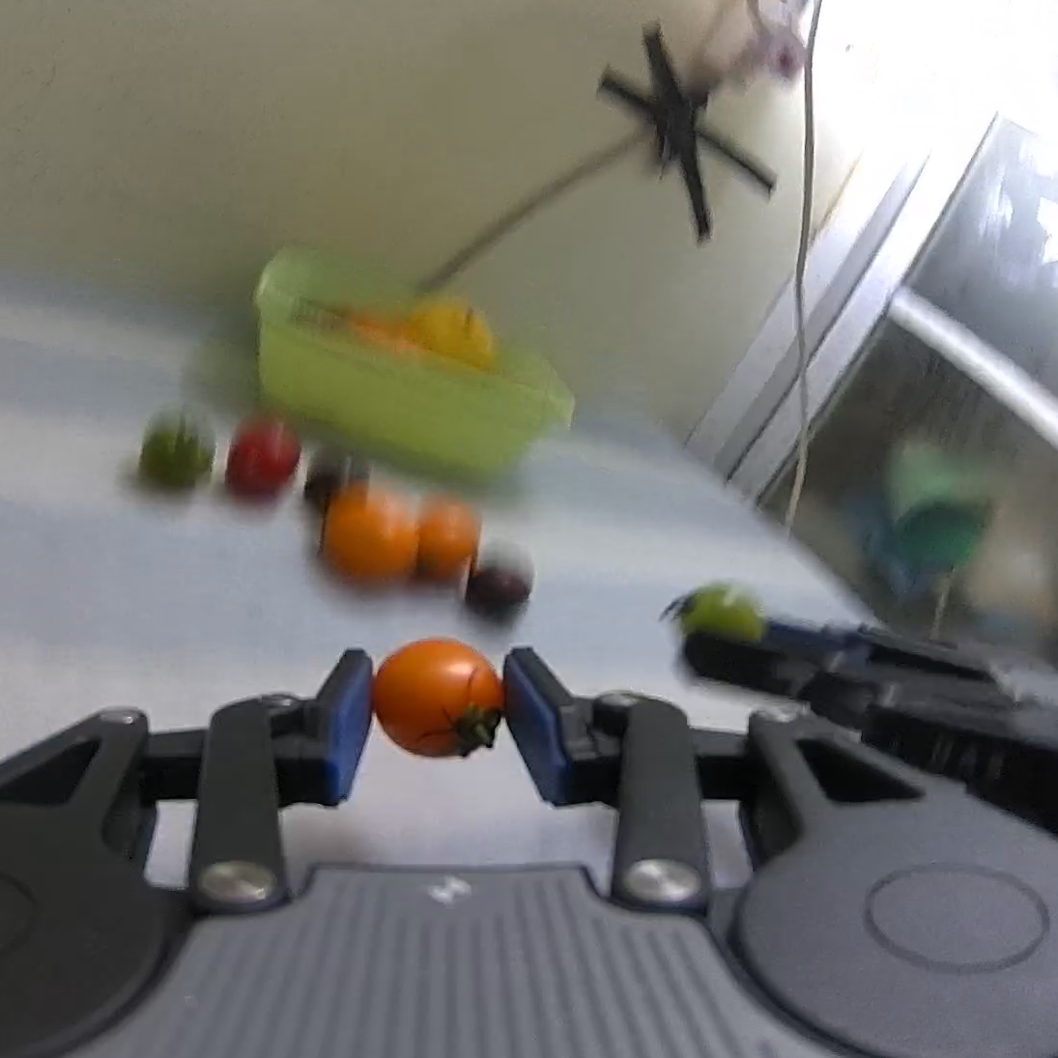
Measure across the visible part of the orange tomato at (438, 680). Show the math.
True span: about 2.6 cm
Edges: (438, 638), (438, 758)
Span in pixels = 758 - 638 = 120 px
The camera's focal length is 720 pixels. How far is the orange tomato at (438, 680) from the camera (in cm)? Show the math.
Depth = focal length * true span / span in pixels = 720 * 2.6 / 120 = 15.6 cm
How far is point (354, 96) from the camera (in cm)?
40.1
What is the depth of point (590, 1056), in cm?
3.8
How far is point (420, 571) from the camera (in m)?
0.281
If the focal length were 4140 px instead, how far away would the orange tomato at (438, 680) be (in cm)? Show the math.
Depth = focal length * true span / span in pixels = 4140 * 2.6 / 120 = 89.7 cm
